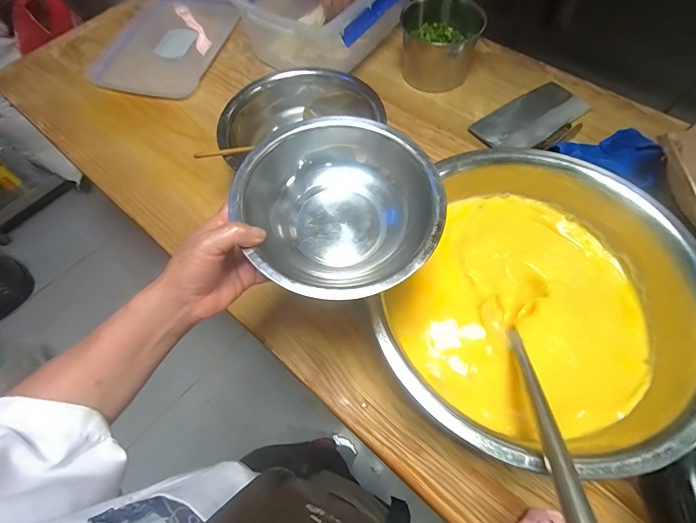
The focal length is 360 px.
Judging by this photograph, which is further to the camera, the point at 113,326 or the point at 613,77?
the point at 613,77

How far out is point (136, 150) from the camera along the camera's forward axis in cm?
78.2

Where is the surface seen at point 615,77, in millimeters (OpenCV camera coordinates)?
(974, -667, 1310)

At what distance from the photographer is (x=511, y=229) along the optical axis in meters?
0.497

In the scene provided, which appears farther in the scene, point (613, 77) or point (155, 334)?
point (613, 77)

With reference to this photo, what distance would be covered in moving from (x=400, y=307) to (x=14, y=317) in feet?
6.064

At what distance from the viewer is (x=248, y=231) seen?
0.306 meters

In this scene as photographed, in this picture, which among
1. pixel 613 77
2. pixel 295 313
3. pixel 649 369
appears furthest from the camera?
pixel 613 77

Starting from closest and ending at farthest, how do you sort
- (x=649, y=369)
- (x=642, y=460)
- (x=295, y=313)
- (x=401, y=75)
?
(x=642, y=460) → (x=649, y=369) → (x=295, y=313) → (x=401, y=75)

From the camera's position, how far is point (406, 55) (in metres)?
0.752

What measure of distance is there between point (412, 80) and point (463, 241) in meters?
0.442

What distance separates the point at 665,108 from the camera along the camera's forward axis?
124.7 cm

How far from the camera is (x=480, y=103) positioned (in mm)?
758

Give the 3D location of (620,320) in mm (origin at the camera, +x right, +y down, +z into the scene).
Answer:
(346, 74, 457)

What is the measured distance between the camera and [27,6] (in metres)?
1.421

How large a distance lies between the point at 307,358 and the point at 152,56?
33.26 inches

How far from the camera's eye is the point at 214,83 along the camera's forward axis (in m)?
0.837

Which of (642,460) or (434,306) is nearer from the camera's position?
(642,460)

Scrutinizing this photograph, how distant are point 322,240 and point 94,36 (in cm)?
101.6

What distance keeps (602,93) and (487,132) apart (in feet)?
0.915

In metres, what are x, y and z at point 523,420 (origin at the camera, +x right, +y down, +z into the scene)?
(0.197, 0.178, 0.405)

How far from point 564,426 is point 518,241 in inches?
9.13

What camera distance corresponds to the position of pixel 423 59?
74.4 cm
